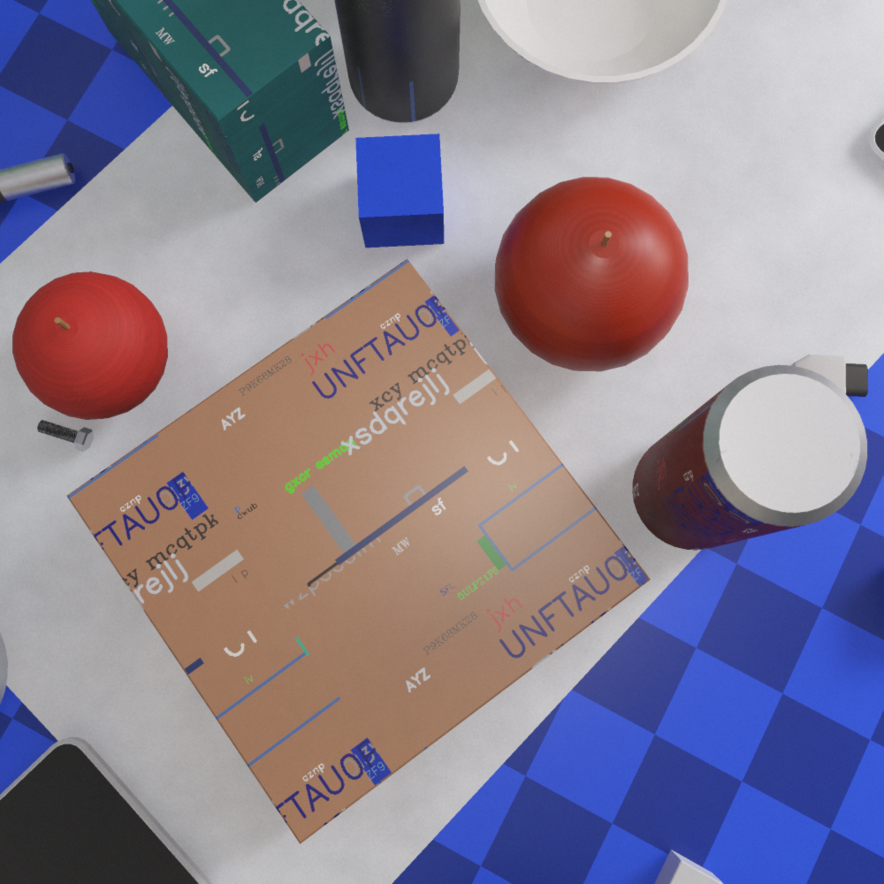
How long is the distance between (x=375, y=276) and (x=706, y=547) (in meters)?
0.194

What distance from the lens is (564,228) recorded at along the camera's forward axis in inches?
15.64

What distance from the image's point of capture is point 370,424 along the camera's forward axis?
0.401 meters

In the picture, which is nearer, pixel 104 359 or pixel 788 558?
pixel 104 359

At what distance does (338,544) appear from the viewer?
0.393m

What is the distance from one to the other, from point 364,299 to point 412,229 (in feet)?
0.199

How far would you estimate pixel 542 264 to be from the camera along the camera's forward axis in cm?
39.9

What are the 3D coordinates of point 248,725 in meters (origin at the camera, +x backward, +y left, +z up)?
(-0.381, 0.073, -0.107)

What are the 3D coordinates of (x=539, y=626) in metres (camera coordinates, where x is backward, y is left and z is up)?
(-0.387, -0.038, -0.071)

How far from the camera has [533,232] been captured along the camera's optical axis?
1.325 feet

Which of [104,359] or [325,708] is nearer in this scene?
[325,708]

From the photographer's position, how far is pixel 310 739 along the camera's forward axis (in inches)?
14.98

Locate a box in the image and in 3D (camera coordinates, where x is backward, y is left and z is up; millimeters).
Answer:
(355, 546), at (-393, 34, -41)

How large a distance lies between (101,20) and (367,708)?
1.167 ft

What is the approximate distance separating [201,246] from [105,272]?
4.6cm

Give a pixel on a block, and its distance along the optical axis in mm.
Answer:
(400, 190), 439 mm

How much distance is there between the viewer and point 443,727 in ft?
1.250

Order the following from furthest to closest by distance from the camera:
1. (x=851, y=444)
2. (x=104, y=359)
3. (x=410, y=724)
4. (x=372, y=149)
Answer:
(x=372, y=149) > (x=104, y=359) > (x=410, y=724) > (x=851, y=444)

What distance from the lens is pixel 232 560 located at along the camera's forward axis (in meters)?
0.392
